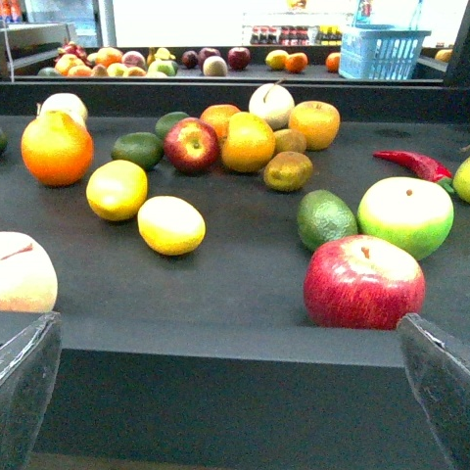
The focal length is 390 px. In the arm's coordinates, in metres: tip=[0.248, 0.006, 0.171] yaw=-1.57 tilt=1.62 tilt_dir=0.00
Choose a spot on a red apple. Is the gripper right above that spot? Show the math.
Red apple: at (363, 280)
Spot straight below the gripper: below the picture
Offset right in the picture ≈ 0.100 m
Offset up in the picture ≈ 0.134 m
Picture right, in the arm's axes = (cos(yaw), sin(yaw)) = (cos(-1.57), sin(-1.57)) = (0.001, -1.000)
Picture up, in the arm's axes = (-sin(yaw), cos(yaw)) = (1.000, 0.001)
Move = offset right · picture right + offset up · picture up = 0.100 · (0.001, -1.000) + 0.134 · (1.000, 0.001) = (0.134, -0.100) m
Target = tip + move = (0.248, 0.006) + (0.134, -0.100) = (0.382, -0.094) m
Distance to move = √(0.134² + (-0.100)²) = 0.167 m
Lined up (within 0.02 m)? 0.167 ≥ 0.02, so no
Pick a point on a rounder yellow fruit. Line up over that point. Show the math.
Rounder yellow fruit: at (117, 189)
Spot straight below the gripper: below the picture
Offset right in the picture ≈ -0.098 m
Offset up in the picture ≈ 0.341 m
Picture right, in the arm's axes = (cos(yaw), sin(yaw)) = (cos(-1.57), sin(-1.57)) = (0.001, -1.000)
Picture up, in the arm's axes = (-sin(yaw), cos(yaw)) = (1.000, 0.001)
Move = offset right · picture right + offset up · picture up = -0.098 · (0.001, -1.000) + 0.341 · (1.000, 0.001) = (0.341, 0.098) m
Target = tip + move = (0.248, 0.006) + (0.341, 0.098) = (0.589, 0.104) m
Distance to move = √(0.341² + 0.098²) = 0.355 m
Lined up already (within 0.02 m)? 0.355 ≥ 0.02, so no
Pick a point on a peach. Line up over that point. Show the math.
Peach: at (2, 273)
Spot straight below the gripper: below the picture
Offset right in the picture ≈ -0.145 m
Offset up in the picture ≈ 0.152 m
Picture right, in the arm's axes = (cos(yaw), sin(yaw)) = (cos(-1.57), sin(-1.57)) = (0.001, -1.000)
Picture up, in the arm's axes = (-sin(yaw), cos(yaw)) = (1.000, 0.001)
Move = offset right · picture right + offset up · picture up = -0.145 · (0.001, -1.000) + 0.152 · (1.000, 0.001) = (0.152, 0.145) m
Target = tip + move = (0.248, 0.006) + (0.152, 0.145) = (0.400, 0.151) m
Distance to move = √(0.152² + 0.145²) = 0.210 m
Lined up already (within 0.02 m)? 0.210 ≥ 0.02, so no
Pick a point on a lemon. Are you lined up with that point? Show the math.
Lemon: at (172, 223)
Spot straight below the gripper: below the picture
Offset right in the picture ≈ -0.033 m
Offset up in the picture ≈ 0.272 m
Picture right, in the arm's axes = (cos(yaw), sin(yaw)) = (cos(-1.57), sin(-1.57)) = (0.001, -1.000)
Picture up, in the arm's axes = (-sin(yaw), cos(yaw)) = (1.000, 0.001)
Move = offset right · picture right + offset up · picture up = -0.033 · (0.001, -1.000) + 0.272 · (1.000, 0.001) = (0.272, 0.033) m
Target = tip + move = (0.248, 0.006) + (0.272, 0.033) = (0.520, 0.039) m
Distance to move = √(0.272² + 0.033²) = 0.274 m
Lined up (within 0.02 m)? 0.274 ≥ 0.02, so no
